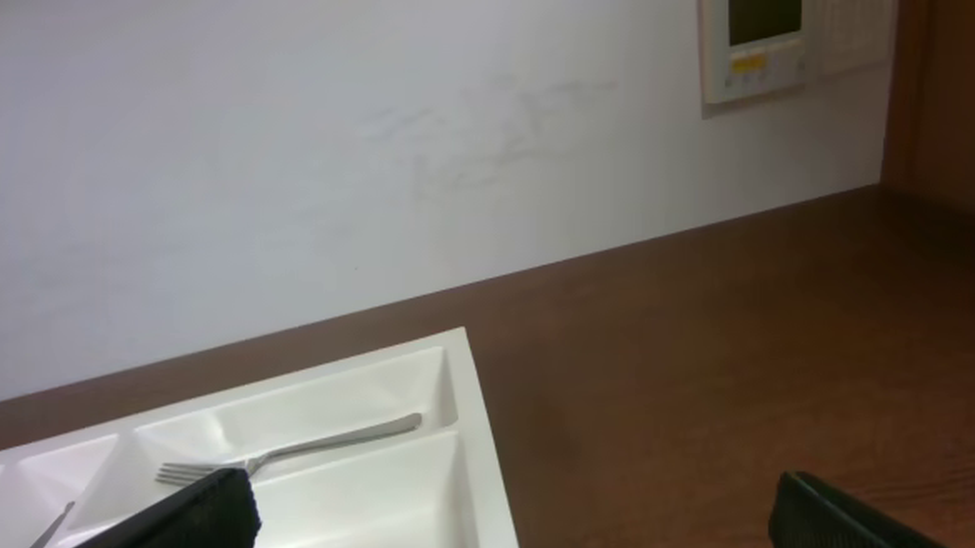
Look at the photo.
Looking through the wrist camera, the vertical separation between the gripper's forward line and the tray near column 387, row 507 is 18.6cm down.
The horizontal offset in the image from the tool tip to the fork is 25.9cm left.
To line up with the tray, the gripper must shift left.
